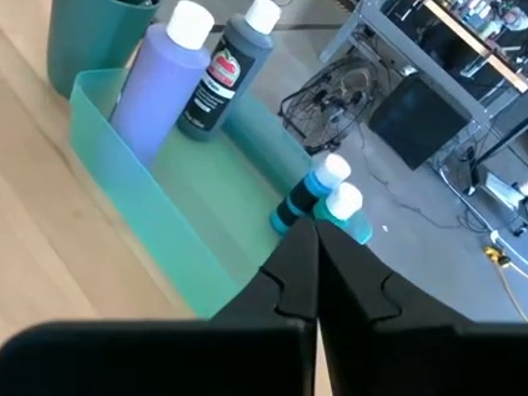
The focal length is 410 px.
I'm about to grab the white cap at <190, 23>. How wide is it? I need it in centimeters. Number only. 2.6
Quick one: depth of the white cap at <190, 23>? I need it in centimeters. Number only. 27.6
